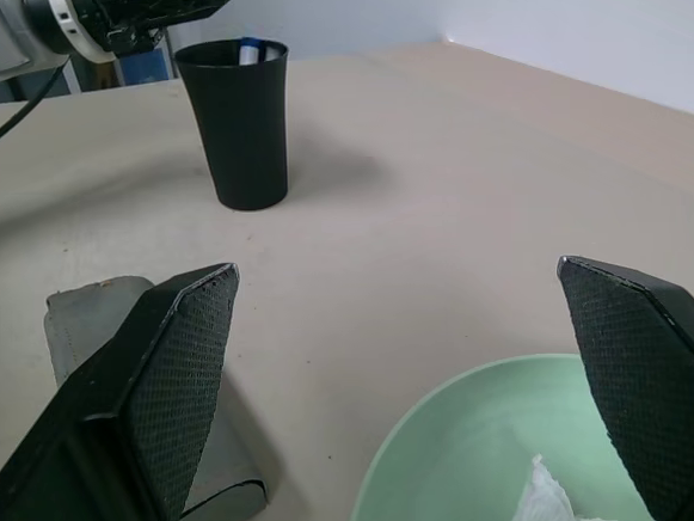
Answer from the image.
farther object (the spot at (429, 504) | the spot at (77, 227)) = The spot at (77, 227).
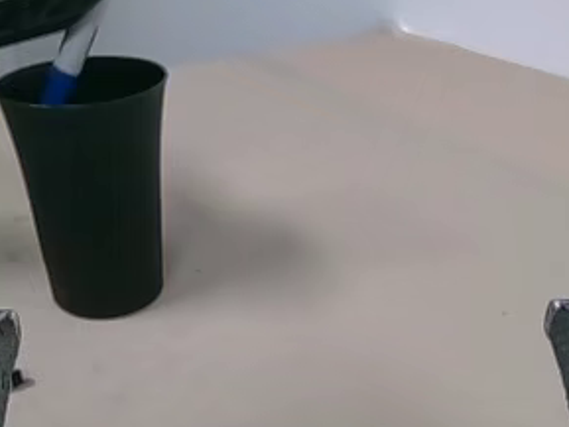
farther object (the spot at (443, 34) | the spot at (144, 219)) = The spot at (443, 34).
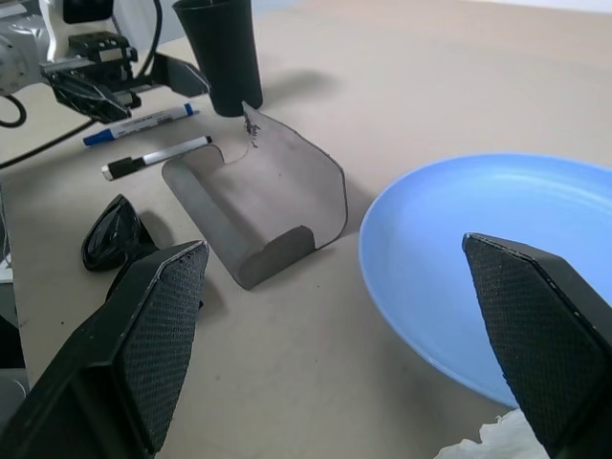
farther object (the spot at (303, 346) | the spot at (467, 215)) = The spot at (467, 215).
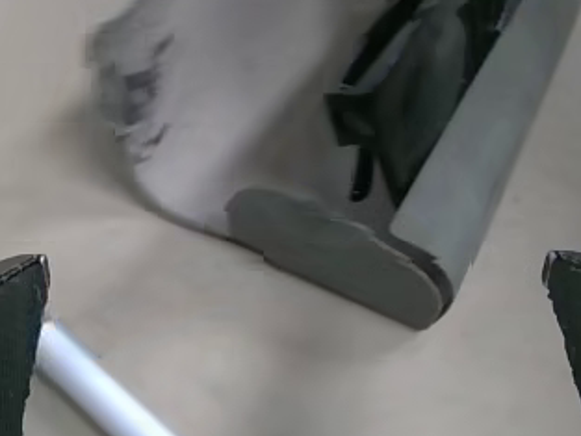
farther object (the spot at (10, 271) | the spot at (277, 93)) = The spot at (277, 93).
